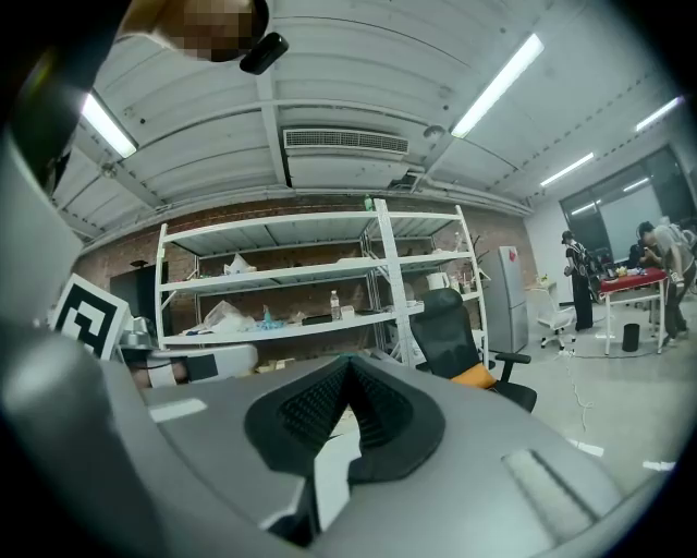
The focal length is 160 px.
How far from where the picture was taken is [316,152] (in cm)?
136.3

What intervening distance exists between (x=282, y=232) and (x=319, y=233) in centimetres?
35.7

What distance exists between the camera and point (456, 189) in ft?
6.179

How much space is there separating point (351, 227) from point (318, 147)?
0.844 meters

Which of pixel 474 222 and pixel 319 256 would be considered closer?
pixel 319 256

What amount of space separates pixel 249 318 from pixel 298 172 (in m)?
1.499

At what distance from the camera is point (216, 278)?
3.228ft

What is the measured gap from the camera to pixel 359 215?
1258 millimetres

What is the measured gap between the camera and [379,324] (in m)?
1.697

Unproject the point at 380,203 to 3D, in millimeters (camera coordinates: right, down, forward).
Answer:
(267, -621, 1319)

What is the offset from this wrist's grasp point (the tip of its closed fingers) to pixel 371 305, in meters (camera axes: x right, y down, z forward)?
(0.251, 0.269, 1.636)

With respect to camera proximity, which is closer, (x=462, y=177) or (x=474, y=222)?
(x=462, y=177)

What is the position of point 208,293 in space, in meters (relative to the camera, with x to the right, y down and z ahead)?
(-1.524, 0.193, 1.449)

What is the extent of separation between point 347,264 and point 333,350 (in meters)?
1.009

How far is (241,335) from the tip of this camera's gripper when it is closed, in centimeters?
116.7

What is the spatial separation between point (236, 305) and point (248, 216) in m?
1.056

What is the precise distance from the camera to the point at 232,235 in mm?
1241

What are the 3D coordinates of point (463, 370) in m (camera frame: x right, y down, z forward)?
(0.729, 0.602, 0.838)

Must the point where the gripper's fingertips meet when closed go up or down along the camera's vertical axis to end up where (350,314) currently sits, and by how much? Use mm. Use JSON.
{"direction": "down", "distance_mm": 219}

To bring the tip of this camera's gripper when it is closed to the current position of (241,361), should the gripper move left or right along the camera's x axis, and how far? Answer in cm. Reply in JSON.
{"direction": "left", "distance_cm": 9.3}

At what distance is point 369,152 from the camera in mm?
1440

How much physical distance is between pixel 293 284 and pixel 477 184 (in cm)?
339.9

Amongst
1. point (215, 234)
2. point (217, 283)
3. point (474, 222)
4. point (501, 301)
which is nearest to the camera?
point (217, 283)

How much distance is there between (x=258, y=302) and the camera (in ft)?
5.218

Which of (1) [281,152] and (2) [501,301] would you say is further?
(2) [501,301]

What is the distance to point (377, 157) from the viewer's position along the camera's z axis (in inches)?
59.63

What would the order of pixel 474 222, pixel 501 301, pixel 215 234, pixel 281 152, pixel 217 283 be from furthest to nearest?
1. pixel 474 222
2. pixel 501 301
3. pixel 281 152
4. pixel 215 234
5. pixel 217 283
